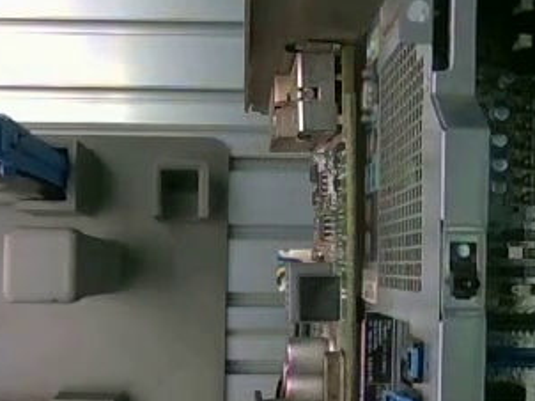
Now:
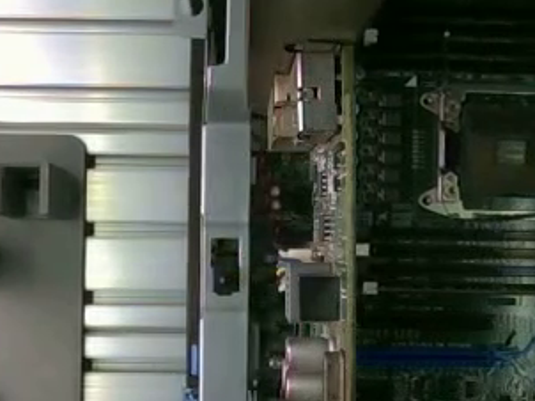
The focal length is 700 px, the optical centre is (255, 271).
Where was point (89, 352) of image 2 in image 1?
[231, 354]
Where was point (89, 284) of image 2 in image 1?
[231, 287]
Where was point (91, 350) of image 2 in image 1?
[232, 352]
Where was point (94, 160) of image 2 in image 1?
[234, 163]
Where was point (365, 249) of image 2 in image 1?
[519, 252]
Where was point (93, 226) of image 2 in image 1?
[233, 228]
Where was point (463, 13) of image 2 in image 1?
out of view
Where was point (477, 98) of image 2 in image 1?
out of view
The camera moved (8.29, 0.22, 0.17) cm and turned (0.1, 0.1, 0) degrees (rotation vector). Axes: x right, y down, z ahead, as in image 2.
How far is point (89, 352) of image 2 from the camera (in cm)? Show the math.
Match in image 1: (231, 354)
Lens distortion: small
Without the rotation = (231, 354) rotated by (-0.1, -0.1, 0) degrees = (230, 355)
Shift in x = 230 - 89 = 141 px
Pixels from centre = 230 - 255 = -25 px
Depth = (focal length × move right - pixels from centre × move ahead) / shift = (700 × 8.29 - (-25) × 0.17) / 141 = (5803 - (-4.25)) / 141 = 5807.25 / 141 = 41.2 cm
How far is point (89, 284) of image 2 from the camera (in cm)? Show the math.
Match in image 1: (231, 287)
Lens distortion: small
Without the rotation = (231, 287) rotated by (-0.1, -0.1, 0) degrees = (230, 288)
Shift in x = 230 - 89 = 141 px
Pixels from centre = 230 - 255 = -25 px
Depth = (focal length × move right - pixels from centre × move ahead) / shift = (700 × 8.29 - (-25) × 0.17) / 141 = (5803 - (-4.25)) / 141 = 5807.25 / 141 = 41.2 cm
